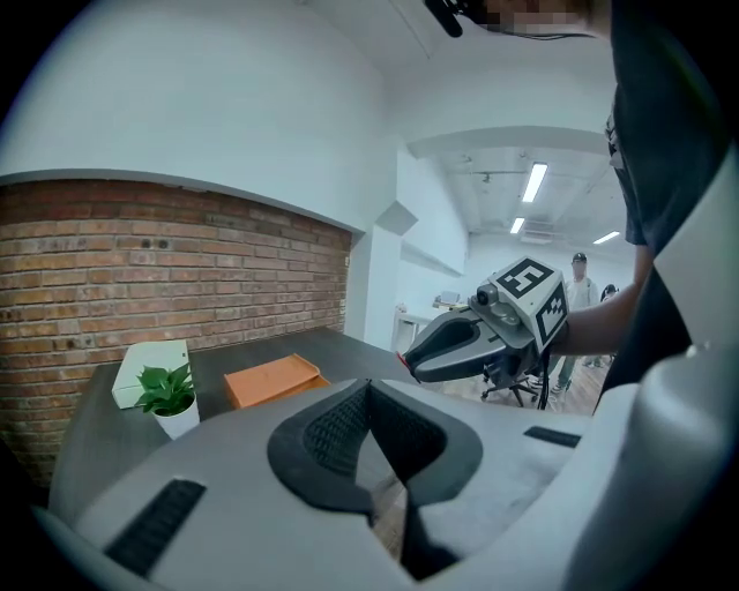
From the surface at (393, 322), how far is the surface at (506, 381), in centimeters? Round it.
137
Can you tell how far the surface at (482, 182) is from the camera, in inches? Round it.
107
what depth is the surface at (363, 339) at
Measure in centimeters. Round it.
126
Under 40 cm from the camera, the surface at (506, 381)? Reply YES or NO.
YES
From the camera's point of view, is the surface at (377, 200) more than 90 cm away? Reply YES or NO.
YES
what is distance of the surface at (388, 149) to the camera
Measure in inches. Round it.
41
